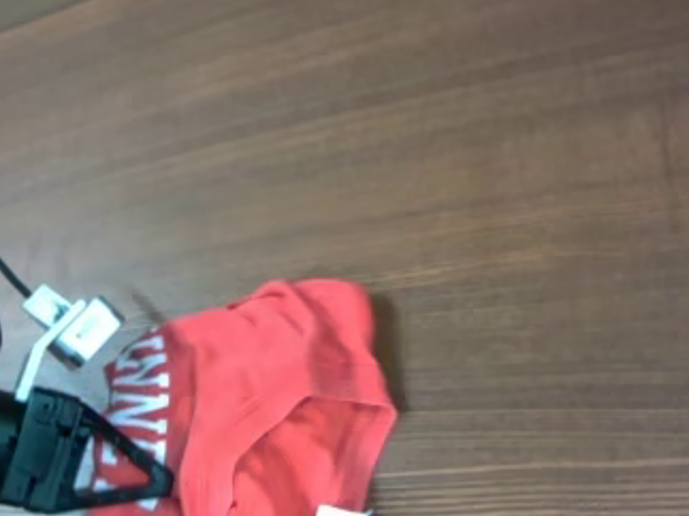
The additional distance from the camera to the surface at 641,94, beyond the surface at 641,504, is one hundred eight millimetres.
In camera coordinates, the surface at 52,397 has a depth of three hundred fifty-seven millimetres.
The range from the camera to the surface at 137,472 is four hundred eleven millimetres.
